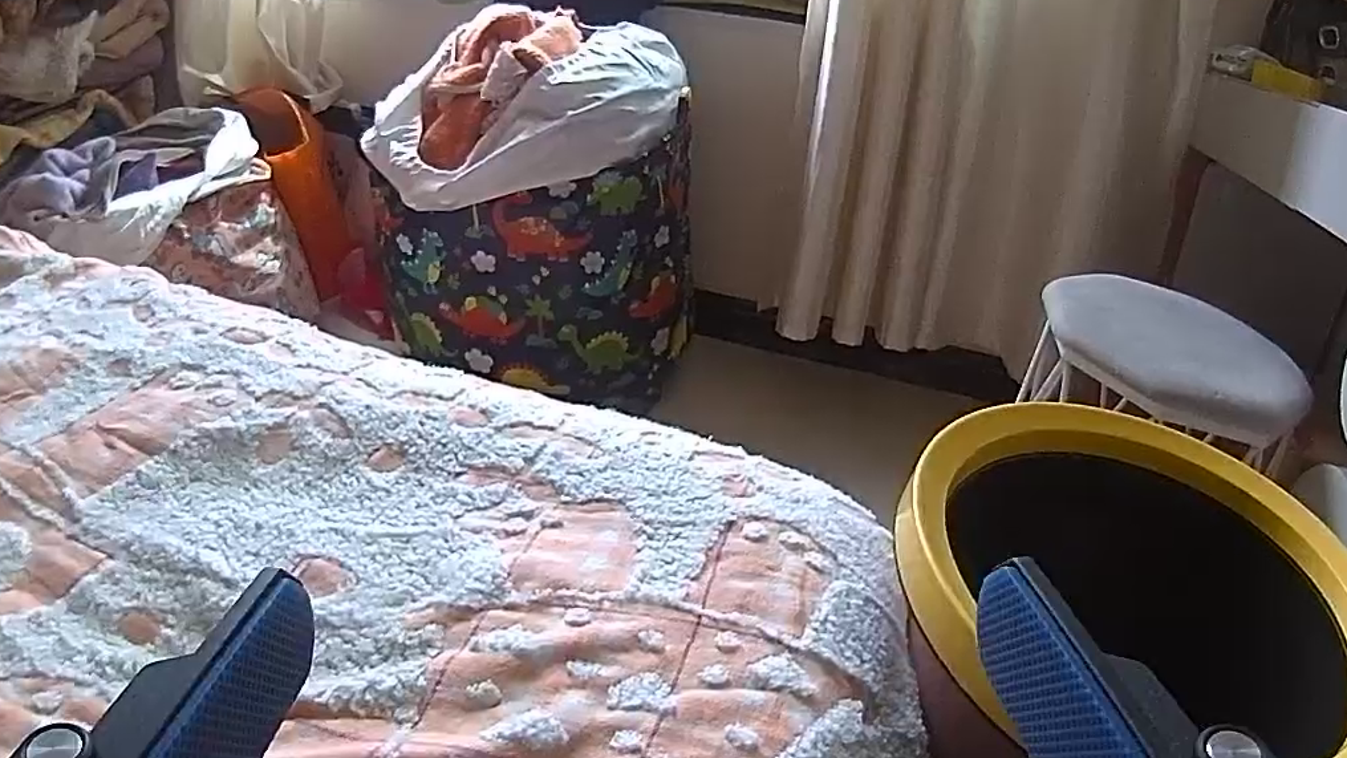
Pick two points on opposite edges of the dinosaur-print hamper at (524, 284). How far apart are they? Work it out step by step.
Physical size: about 50.8 cm
Endpoints: (394, 314), (689, 247)
Size in pixels = sqrt((689 - 394)^2 + (314 - 247)^2) = 303 px
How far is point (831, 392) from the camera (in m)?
1.482
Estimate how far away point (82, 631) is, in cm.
23.7
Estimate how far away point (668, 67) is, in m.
1.219
